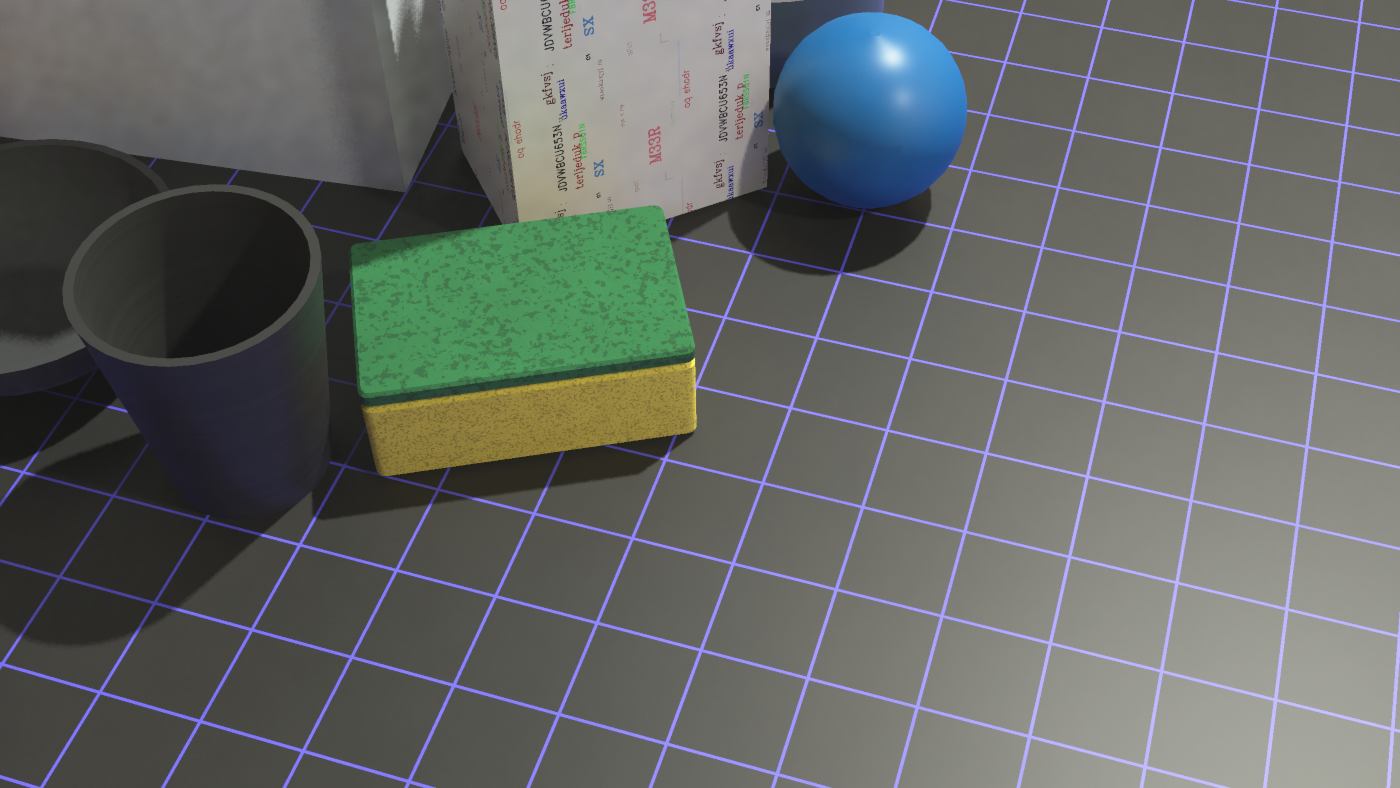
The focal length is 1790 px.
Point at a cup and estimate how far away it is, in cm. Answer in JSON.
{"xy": [206, 300], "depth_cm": 55.4}
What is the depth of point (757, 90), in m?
0.611
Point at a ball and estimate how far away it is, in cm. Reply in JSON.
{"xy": [870, 110], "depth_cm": 59.1}
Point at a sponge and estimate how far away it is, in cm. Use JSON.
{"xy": [521, 340], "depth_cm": 54.6}
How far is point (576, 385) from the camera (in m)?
0.545
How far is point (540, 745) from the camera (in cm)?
50.1
